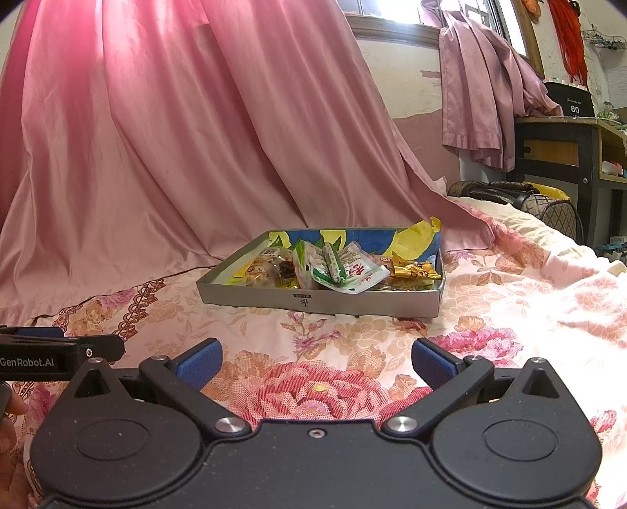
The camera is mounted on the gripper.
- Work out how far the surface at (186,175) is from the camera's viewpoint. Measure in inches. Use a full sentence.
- From where the picture was taken, the surface at (186,175) is about 22.1 in away.
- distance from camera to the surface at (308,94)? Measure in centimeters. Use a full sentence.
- In camera coordinates, the surface at (308,94) has a depth of 53.8 cm.
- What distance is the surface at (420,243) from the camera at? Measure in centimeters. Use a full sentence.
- The camera sees the surface at (420,243) at a depth of 50.9 cm.
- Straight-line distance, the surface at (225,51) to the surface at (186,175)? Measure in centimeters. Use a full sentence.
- The Euclidean distance from the surface at (225,51) to the surface at (186,175) measures 29.0 cm.
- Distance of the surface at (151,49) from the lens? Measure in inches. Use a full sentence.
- The camera sees the surface at (151,49) at a depth of 16.9 in.
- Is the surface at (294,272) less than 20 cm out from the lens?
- No.
